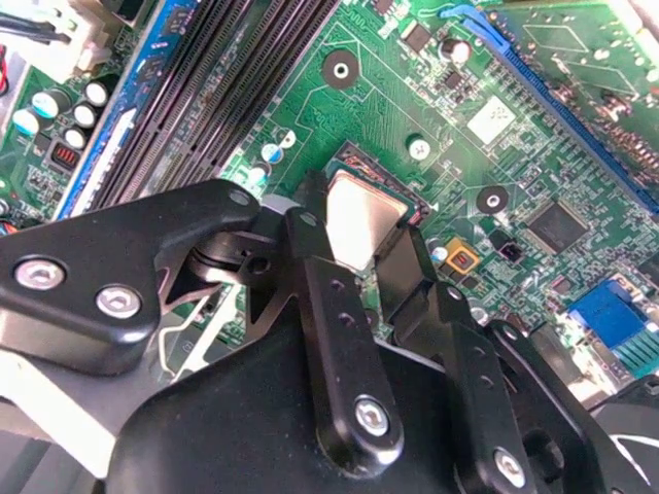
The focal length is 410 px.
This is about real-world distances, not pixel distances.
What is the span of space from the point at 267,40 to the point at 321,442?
112 mm

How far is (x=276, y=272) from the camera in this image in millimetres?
111

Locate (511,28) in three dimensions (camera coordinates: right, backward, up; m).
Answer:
(0.048, -0.105, 0.056)

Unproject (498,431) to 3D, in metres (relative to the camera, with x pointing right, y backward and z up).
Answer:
(0.033, -0.077, -0.036)

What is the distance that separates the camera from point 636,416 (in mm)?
129

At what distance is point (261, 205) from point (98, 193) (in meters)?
0.070

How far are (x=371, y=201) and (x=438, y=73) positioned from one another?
4.8cm

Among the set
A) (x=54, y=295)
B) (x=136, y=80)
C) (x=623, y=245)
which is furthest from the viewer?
(x=623, y=245)

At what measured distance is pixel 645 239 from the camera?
0.165m

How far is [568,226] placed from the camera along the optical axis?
0.160 metres

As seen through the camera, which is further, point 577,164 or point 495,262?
point 495,262

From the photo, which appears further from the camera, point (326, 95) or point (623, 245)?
point (623, 245)

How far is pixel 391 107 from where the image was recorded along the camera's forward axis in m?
0.138

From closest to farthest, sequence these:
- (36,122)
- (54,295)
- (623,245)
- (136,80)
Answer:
(54,295)
(136,80)
(36,122)
(623,245)

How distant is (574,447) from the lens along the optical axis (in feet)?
0.298

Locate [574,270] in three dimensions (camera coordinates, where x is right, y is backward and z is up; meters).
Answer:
(0.104, -0.172, -0.011)

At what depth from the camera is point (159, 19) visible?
97 millimetres

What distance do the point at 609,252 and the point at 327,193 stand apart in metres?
0.122

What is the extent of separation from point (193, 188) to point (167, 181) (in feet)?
0.172

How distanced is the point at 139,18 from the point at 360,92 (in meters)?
0.070

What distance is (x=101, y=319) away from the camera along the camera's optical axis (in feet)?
0.205

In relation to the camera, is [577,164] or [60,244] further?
[577,164]

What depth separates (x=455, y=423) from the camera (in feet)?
0.262
